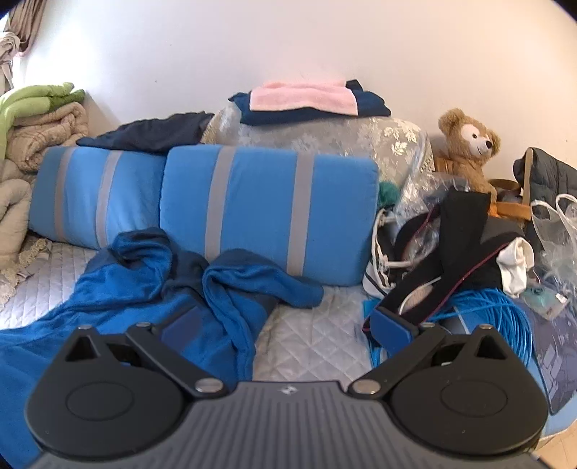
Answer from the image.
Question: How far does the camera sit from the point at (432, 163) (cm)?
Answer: 75.0 cm or so.

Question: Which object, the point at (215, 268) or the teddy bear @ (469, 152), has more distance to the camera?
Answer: That would be the teddy bear @ (469, 152).

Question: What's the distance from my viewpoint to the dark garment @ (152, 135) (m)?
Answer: It's roughly 0.719 m from the lens.

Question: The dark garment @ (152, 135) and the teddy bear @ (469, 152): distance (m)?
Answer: About 1.025 m, straight-line.

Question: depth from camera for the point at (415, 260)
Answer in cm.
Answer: Roughly 59.5 cm from the viewpoint.

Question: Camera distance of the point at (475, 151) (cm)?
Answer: Depth: 69.4 cm.

